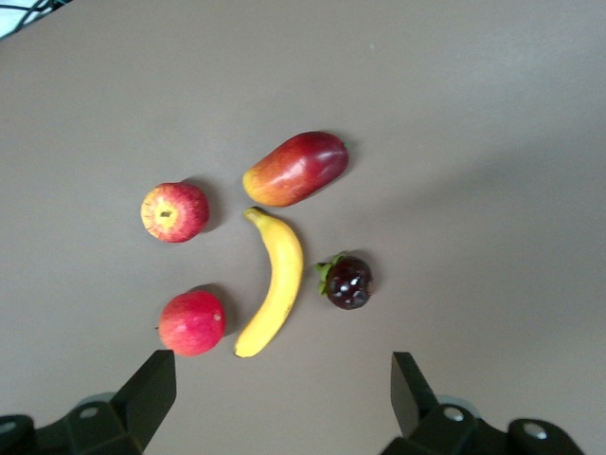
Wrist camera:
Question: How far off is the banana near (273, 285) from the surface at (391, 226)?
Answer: Approx. 6.3 in

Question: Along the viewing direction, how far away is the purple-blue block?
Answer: Purple-blue block not visible

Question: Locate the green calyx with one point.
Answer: (325, 271)

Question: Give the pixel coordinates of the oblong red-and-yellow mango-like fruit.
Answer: (295, 168)

